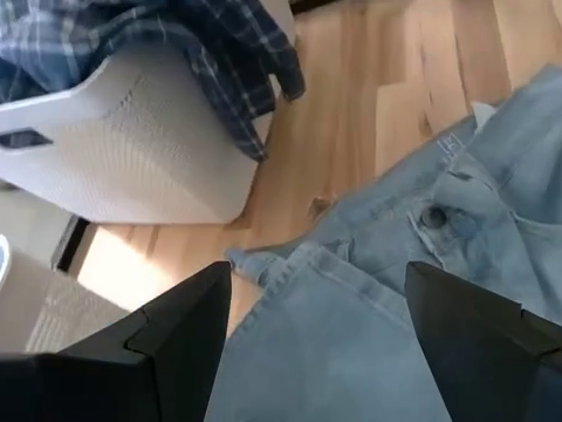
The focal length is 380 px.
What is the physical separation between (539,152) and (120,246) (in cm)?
47.0

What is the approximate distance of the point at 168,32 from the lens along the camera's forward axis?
0.862 ft

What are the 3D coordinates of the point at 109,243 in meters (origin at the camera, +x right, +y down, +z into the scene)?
(-0.230, 0.043, 0.513)

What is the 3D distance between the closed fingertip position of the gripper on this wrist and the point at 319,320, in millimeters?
171

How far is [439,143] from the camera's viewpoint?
323 mm

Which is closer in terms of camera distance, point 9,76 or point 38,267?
point 38,267

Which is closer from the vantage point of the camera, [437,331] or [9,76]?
[437,331]

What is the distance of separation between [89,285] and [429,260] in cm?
41.9

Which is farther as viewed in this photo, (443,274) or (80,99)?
(80,99)

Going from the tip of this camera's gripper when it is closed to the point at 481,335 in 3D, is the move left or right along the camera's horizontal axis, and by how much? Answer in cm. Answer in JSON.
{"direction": "right", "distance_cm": 2.6}

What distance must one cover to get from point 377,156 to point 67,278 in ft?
0.99

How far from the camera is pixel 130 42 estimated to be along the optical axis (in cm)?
26.5

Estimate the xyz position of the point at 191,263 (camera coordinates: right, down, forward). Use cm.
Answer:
(-10.2, 6.0, 43.6)

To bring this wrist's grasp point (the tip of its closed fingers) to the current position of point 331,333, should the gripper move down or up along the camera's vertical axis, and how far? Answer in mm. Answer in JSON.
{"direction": "down", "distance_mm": 65}

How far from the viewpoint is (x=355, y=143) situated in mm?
419

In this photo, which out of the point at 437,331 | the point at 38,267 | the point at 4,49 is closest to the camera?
the point at 437,331

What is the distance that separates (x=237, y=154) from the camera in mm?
407

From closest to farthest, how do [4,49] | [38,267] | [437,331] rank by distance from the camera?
[437,331], [38,267], [4,49]

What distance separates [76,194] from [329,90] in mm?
326

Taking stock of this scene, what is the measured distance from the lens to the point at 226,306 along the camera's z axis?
0.326 feet

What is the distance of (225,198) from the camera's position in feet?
1.30

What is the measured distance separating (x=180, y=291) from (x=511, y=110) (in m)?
0.30

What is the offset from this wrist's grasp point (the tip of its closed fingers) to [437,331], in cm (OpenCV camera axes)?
(2.4, 0.8, -2.1)

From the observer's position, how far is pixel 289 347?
0.27m

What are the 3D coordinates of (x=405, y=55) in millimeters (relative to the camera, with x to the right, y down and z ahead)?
(151, -188, 455)

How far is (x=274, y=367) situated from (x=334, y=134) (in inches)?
10.74

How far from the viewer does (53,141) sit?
1.061 feet
